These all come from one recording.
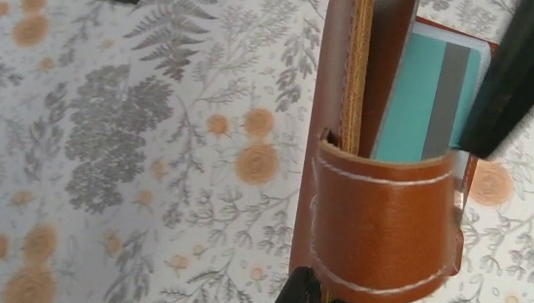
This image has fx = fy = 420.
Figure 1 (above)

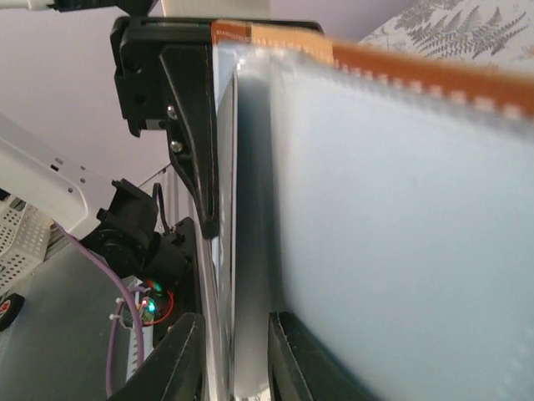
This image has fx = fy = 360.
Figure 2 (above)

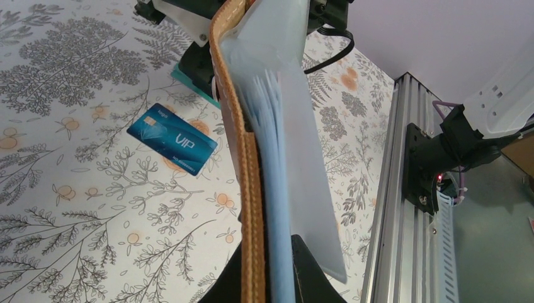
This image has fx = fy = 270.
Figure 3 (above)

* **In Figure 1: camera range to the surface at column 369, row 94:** 0.078 m
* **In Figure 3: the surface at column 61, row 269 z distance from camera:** 0.203 m
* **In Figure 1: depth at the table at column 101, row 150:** 0.421 m
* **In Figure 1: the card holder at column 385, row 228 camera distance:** 0.059 m
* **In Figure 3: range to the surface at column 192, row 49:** 0.244 m
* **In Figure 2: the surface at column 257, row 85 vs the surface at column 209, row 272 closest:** The surface at column 257, row 85
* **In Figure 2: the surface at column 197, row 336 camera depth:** 0.082 m
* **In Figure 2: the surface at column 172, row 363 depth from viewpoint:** 0.064 m
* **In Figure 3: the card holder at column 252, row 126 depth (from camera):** 0.080 m
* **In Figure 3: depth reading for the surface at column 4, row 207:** 0.206 m
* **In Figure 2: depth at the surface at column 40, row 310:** 0.643 m
